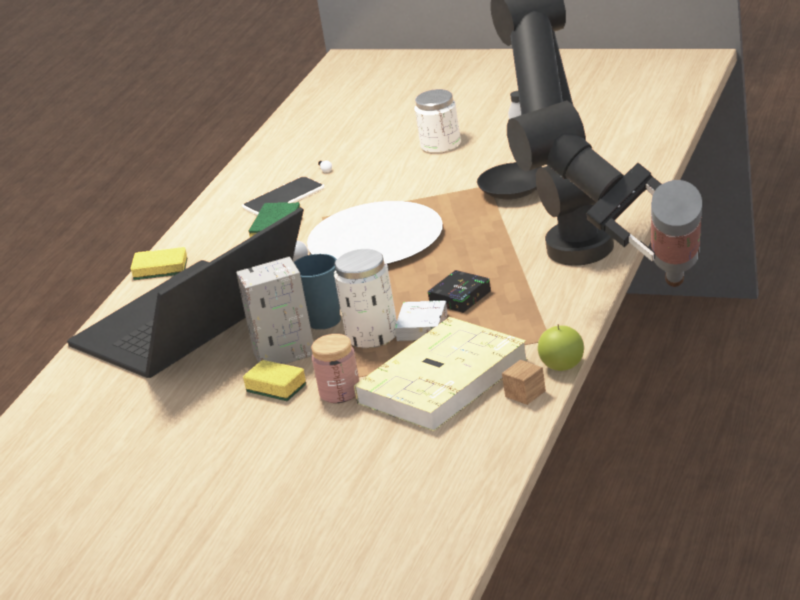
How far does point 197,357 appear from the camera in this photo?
3.287 m

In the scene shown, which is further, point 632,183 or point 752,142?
point 752,142

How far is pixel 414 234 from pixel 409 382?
565mm

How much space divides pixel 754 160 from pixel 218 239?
1.845 metres

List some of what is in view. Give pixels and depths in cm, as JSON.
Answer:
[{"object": "sponge", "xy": [159, 263], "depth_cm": 355.7}, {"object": "laptop", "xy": [185, 306], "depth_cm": 318.4}]

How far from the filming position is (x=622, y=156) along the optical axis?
3720 millimetres

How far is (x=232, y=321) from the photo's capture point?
3.354 m

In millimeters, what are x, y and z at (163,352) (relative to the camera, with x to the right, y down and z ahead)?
(-396, 88, 3228)

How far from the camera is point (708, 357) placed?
420.0 cm

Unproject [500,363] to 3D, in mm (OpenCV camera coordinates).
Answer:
(160, 101, 3072)

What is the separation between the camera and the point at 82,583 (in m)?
2.772

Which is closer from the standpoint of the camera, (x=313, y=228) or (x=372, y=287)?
(x=372, y=287)

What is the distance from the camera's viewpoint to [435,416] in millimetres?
2976

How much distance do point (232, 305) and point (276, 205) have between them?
414mm

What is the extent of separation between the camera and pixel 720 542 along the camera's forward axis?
363.2cm

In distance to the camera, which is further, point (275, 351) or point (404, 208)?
point (404, 208)

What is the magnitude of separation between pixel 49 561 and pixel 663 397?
1.663m

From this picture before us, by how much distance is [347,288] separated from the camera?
10.401ft
